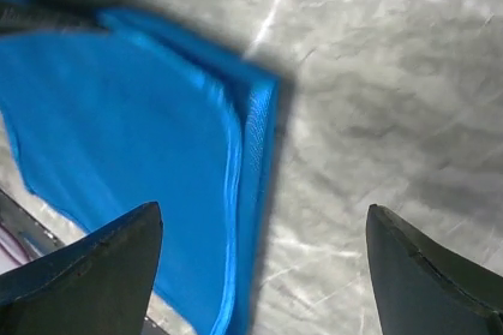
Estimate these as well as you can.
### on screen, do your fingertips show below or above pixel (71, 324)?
Above

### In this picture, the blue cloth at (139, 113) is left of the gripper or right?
left

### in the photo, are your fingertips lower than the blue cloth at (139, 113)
Yep

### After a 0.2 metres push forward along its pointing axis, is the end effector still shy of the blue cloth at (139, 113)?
Nope

